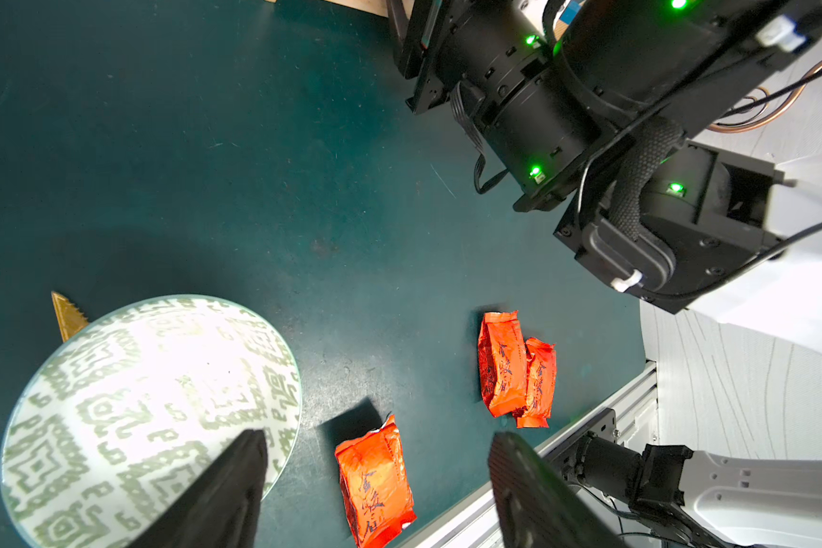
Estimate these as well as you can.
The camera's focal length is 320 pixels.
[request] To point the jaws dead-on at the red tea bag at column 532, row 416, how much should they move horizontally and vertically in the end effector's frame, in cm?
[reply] Aligning the claw with the red tea bag at column 532, row 416 in the gripper's frame takes 17.3 cm right and 21.5 cm down.
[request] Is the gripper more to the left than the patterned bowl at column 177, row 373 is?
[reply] No
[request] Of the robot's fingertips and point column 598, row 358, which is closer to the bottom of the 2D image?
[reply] The robot's fingertips are nearer the bottom of the 2D image than point column 598, row 358.
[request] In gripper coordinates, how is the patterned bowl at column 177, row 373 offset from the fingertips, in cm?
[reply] You'd move 11.8 cm left, 4.6 cm down and 7.9 cm forward.
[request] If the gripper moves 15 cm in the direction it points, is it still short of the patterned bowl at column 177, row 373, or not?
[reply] No
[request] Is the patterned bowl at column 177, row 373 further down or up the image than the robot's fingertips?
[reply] In the image, the patterned bowl at column 177, row 373 appears further up.
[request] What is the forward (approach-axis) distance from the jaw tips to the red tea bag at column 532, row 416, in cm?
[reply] The red tea bag at column 532, row 416: 19.1 cm.
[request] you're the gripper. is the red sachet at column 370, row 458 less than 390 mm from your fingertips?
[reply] Yes
